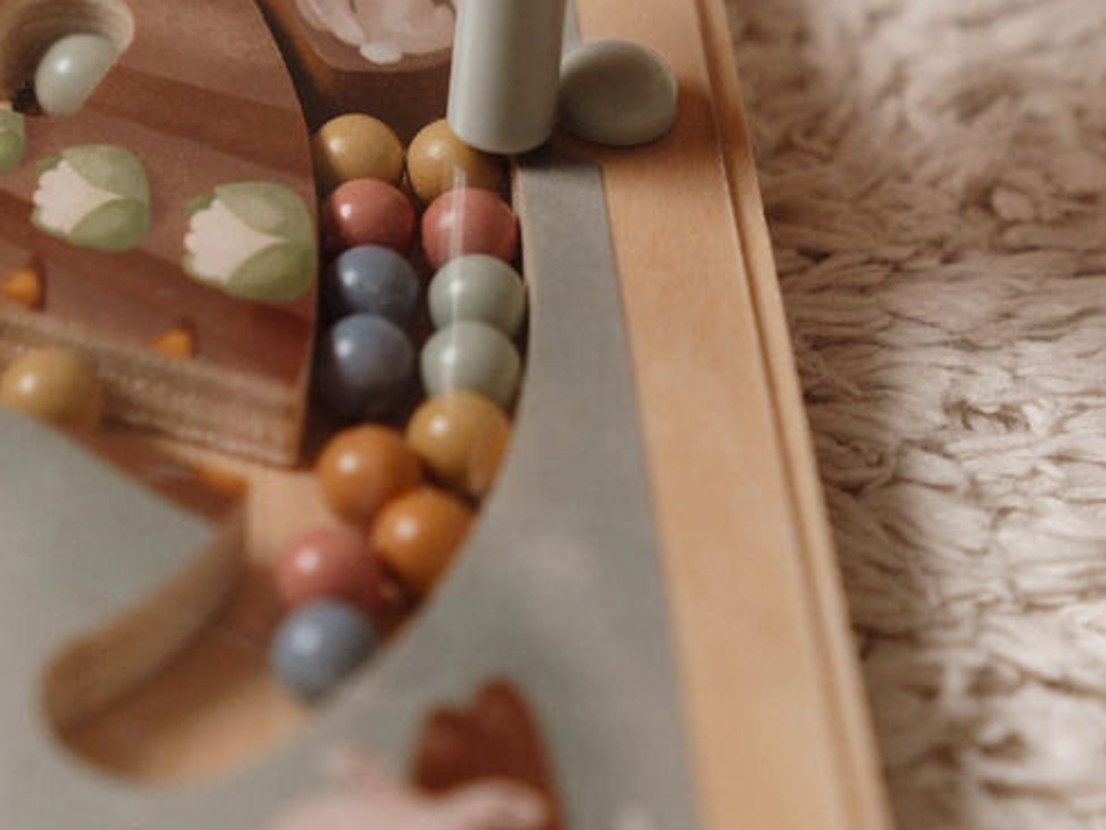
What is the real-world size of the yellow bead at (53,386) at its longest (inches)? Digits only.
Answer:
0.4
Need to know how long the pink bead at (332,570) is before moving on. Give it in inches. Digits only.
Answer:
0.4
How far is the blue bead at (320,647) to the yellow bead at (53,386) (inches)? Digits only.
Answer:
1.6
